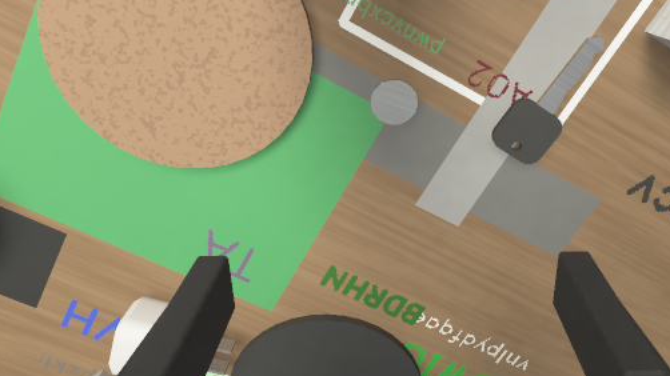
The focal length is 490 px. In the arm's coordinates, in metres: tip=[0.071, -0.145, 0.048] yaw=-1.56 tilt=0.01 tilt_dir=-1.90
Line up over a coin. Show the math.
Coin: pixel (394, 102)
Going straight down, the gripper lands at: (390, 116)
Offset right in the image ≈ 0.002 m
Offset up in the image ≈ 0.006 m
Image right, in the arm's axes = (cos(yaw), sin(yaw)) = (cos(-1.56), sin(-1.56)) = (0.011, -1.000)
Image up, in the arm's axes = (-sin(yaw), cos(yaw)) = (1.000, 0.011)
Move = offset right · image right + offset up · image up = 0.002 · (0.011, -1.000) + 0.006 · (1.000, 0.011) = (0.006, -0.002) m
Target = tip + move = (0.071, -0.145) + (0.006, -0.002) = (0.077, -0.147) m
Length of the move = √(0.006² + (-0.002)²) = 0.006 m
Already lined up (within 0.02 m)? 0.006 < 0.02, so yes
